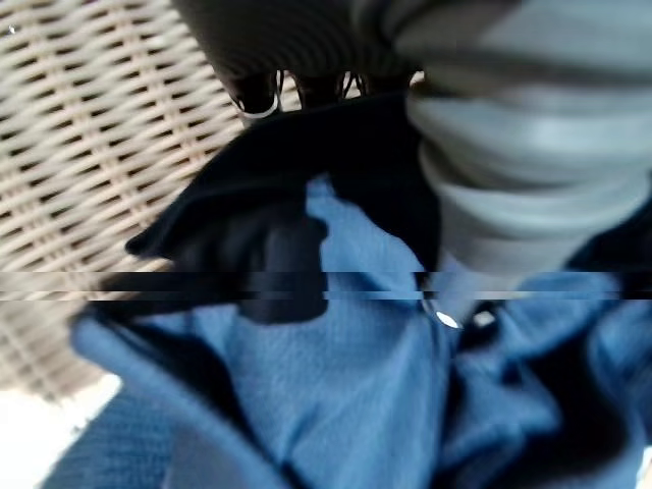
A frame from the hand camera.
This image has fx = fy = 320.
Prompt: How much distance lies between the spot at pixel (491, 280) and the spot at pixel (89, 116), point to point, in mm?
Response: 187 millimetres

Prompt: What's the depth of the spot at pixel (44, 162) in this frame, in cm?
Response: 15.0 centimetres

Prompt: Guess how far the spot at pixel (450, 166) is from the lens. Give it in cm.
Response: 6.5 centimetres

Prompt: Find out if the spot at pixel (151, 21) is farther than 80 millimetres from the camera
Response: yes

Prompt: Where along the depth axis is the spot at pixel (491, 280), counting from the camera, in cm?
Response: 8.6 centimetres

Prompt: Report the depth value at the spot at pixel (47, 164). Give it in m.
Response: 0.150 metres

